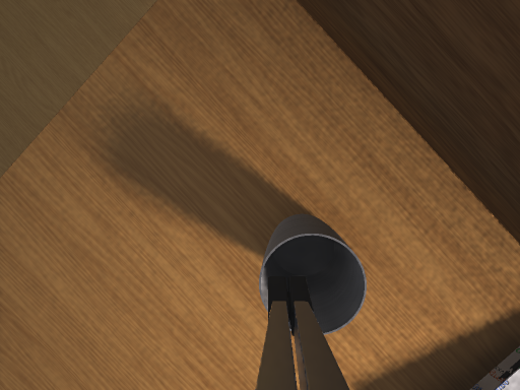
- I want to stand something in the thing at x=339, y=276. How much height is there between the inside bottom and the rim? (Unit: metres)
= 0.089
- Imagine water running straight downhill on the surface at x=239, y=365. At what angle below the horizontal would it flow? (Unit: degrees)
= 0
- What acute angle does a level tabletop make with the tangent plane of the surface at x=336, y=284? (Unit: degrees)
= 88
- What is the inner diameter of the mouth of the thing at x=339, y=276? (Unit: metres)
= 0.066
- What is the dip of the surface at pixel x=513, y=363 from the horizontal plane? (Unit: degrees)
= 90
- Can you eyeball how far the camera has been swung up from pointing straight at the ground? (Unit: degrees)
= 8
